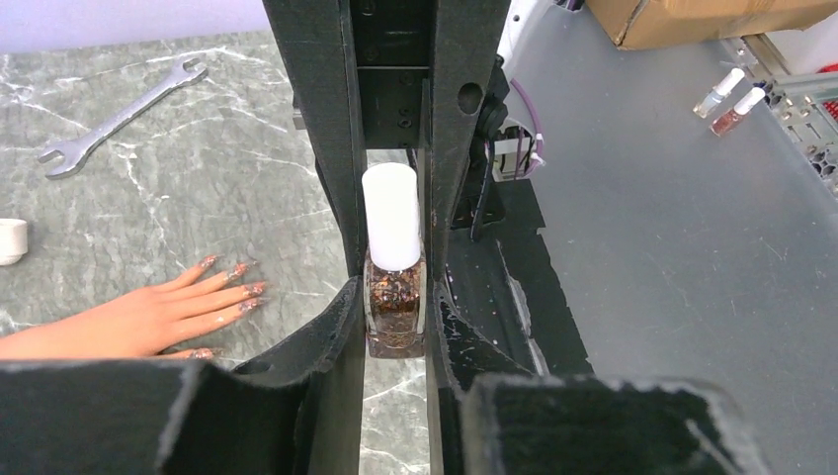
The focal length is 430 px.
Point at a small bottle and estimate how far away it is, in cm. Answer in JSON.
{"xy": [722, 88], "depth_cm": 53.7}
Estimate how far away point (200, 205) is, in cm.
47.3
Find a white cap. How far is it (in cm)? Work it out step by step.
Location: (388, 180)
Edge pixels: (388, 163), (395, 271)
Size in pixels = sqrt((395 - 388)**2 + (271 - 163)**2) = 108 px
Physical size ~ 3.1 cm
Distance = focal length * physical size / size in pixels = 430 * 3.1 / 108 = 12.3 cm
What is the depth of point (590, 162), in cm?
52.7
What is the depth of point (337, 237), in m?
0.465
